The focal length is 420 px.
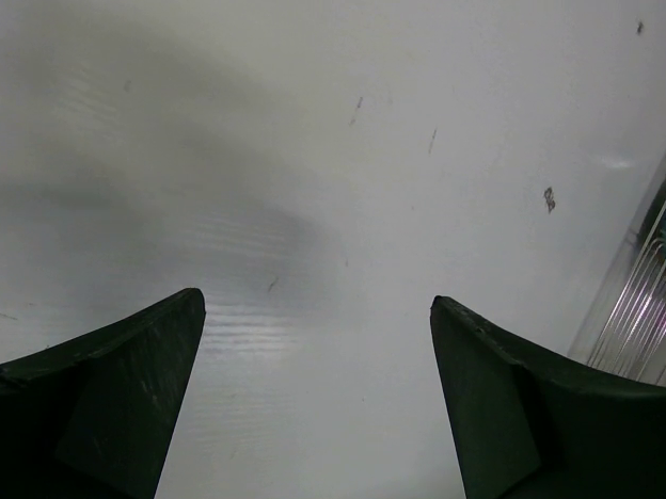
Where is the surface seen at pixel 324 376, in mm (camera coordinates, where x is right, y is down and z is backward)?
(-5, 84, -275)

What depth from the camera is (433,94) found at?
9.78 inches

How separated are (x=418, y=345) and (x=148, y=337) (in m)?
0.25

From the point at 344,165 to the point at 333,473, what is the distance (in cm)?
23.6

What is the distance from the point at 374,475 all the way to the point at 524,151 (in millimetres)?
293

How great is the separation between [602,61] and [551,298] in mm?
231

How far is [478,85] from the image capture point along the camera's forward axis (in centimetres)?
26.9

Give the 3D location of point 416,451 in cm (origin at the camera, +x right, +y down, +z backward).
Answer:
(7.8, 18.7, -38.4)

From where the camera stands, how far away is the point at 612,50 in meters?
0.35

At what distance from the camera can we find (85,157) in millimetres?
155

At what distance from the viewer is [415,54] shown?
9.09 inches

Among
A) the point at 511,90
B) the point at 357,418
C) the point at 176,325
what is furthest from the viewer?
the point at 357,418

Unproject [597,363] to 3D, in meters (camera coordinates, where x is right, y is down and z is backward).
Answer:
(0.388, 0.167, -0.607)

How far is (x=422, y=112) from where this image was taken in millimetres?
248

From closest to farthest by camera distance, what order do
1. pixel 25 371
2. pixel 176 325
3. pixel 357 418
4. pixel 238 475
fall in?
pixel 25 371 → pixel 176 325 → pixel 238 475 → pixel 357 418

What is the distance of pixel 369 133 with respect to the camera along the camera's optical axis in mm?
230

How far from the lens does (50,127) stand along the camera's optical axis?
14.6cm

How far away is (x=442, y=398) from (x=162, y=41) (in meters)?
0.35

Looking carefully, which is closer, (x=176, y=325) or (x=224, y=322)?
(x=176, y=325)

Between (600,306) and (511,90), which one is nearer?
(511,90)

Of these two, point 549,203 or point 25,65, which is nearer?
point 25,65

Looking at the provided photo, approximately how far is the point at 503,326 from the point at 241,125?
0.32m

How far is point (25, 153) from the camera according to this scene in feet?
0.47
